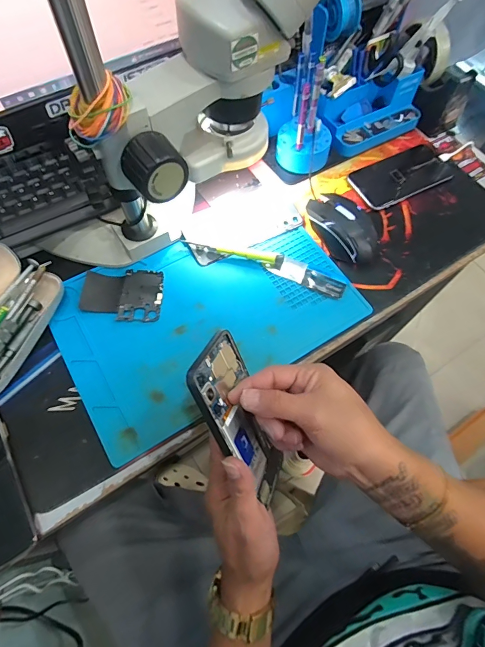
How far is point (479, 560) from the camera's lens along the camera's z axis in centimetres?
32.2

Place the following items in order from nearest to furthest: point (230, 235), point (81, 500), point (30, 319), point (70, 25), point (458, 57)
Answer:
1. point (70, 25)
2. point (81, 500)
3. point (30, 319)
4. point (230, 235)
5. point (458, 57)

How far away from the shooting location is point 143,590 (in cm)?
47.5

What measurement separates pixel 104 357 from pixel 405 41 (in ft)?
1.979

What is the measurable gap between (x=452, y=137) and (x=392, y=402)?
1.407ft

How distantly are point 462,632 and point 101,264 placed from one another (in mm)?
528

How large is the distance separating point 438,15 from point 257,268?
410mm

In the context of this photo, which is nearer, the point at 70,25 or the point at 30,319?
the point at 70,25

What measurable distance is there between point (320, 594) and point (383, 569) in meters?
0.079

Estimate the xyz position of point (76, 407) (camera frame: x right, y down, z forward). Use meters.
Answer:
(-0.176, 0.089, 0.398)

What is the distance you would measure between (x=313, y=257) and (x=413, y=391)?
284 millimetres

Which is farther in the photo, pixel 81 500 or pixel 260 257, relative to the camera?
pixel 260 257

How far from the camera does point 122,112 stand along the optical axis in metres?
0.316

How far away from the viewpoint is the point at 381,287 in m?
0.477

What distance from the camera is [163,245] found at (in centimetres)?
48.0

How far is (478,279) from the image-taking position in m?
1.300

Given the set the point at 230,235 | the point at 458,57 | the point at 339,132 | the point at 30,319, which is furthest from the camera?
the point at 458,57

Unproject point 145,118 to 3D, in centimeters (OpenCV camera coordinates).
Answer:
(-8.6, -18.2, 33.4)

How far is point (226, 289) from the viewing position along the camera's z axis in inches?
18.28

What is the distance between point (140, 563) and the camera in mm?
491

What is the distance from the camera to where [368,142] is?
0.555 metres

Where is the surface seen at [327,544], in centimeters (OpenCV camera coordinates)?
(11.1, 28.6, 48.5)

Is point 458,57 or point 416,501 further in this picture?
point 458,57
